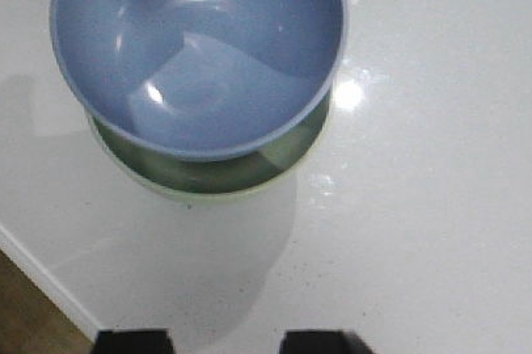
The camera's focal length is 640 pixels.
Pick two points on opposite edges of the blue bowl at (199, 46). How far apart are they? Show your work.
Actual span ≈ 13.4 cm
Opposite edges: (59, 64), (344, 8)
Span in the image = √((344 − 59)² + (64 − 8)²) = 290 px
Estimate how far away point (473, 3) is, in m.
0.438
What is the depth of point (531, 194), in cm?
38.7
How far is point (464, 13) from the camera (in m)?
0.435
